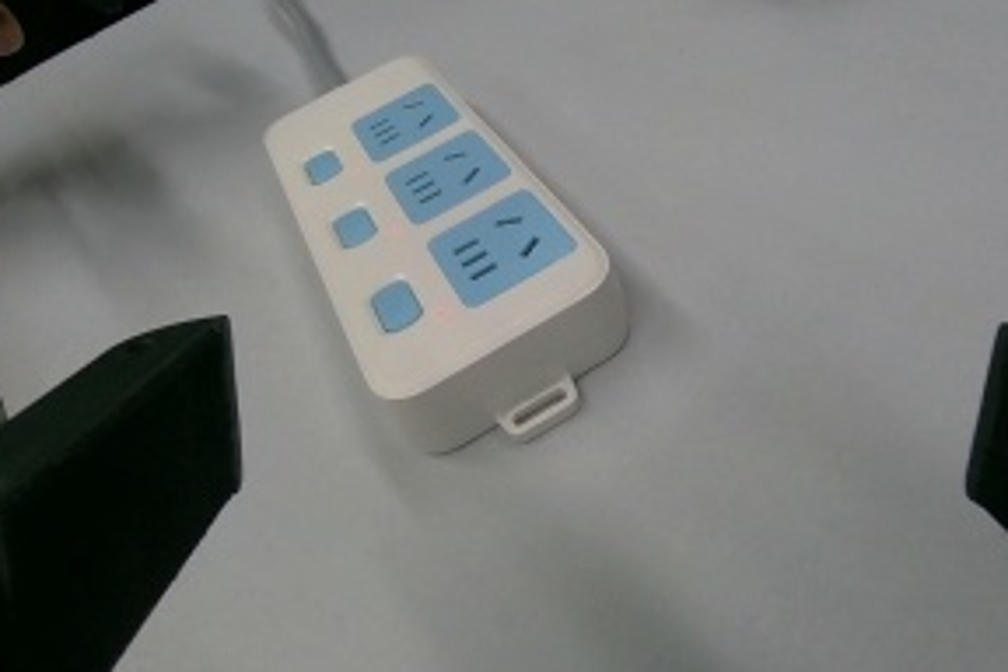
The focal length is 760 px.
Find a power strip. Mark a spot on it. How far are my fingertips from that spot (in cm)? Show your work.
Where the fingertips would meet: at (583, 327), depth ~ 11.2 cm
Power strip: at (467, 271), depth ~ 20.7 cm
Forward = object depth - fingertip depth = 20.7 - 11.2 = 9.5 cm
Right of the fingertips ~ -2.4 cm
Down from the fingertips ~ -1.0 cm
Distance = sqrt(forward**2 + right**2 + down**2) = sqrt(9.5**2 + (-2.4)**2 + (-1.0)**2) = 9.8 cm
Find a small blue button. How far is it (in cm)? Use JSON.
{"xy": [393, 302], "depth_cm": 20.7}
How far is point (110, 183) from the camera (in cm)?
36.6
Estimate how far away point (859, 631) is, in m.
0.149
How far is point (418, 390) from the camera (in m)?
0.185
